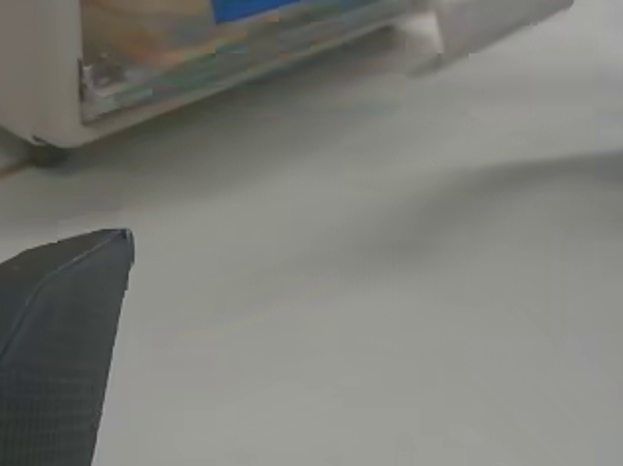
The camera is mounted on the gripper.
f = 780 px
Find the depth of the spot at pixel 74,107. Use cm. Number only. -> 29.5
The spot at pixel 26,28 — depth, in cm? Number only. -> 28.4
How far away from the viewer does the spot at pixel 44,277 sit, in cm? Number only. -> 7.7
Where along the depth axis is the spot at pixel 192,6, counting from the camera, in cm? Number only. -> 31.4
